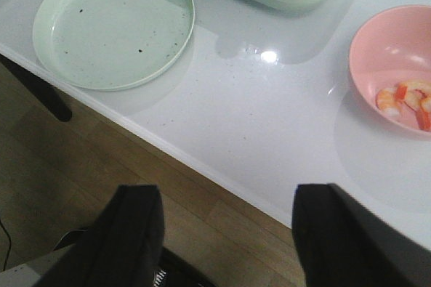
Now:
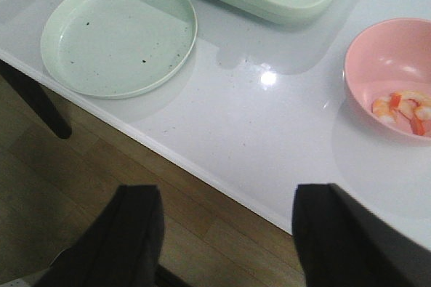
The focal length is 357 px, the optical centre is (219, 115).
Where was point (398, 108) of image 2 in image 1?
[404, 100]
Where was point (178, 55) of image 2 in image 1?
[175, 44]
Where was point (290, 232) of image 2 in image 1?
[290, 227]
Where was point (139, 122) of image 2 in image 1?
[136, 115]
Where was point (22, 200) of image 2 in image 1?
[24, 183]
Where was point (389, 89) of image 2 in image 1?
[395, 79]
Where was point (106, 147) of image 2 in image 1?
[107, 130]
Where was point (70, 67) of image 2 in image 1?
[64, 58]
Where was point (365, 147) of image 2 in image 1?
[368, 140]
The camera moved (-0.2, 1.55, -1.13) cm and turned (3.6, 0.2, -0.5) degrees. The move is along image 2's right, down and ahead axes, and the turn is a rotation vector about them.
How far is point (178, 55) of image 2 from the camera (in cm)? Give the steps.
Same point in image 1: (175, 44)
Lens distortion: small
Corrected for the turn = (175, 44) rotated by (-3.6, -0.2, 0.5) degrees = (175, 67)
Shift in y = 67 − 55 = 12 px
Pixels from centre = 67 − 115 = -48 px
Depth = (focal length × move down − pixels from centre × move ahead) ÷ shift = (357 × 1.55 − (-48) × (-1.13)) ÷ 12 = (553.35 − 54.24) ÷ 12 = 499.11 ÷ 12 = 41.6 cm
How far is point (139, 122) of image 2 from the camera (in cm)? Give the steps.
Same point in image 1: (136, 115)
Lens distortion: small
Corrected for the turn = (136, 115) rotated by (-3.6, -0.2, 0.5) degrees = (134, 137)
Shift in y = 137 − 122 = 15 px
Pixels from centre = 137 − 115 = 22 px
Depth = (focal length × move down − pixels from centre × move ahead) ÷ shift = (357 × 1.55 − 22 × (-1.13)) ÷ 15 = (553.35 − (-24.86)) ÷ 15 = 578.21 ÷ 15 = 38.5 cm
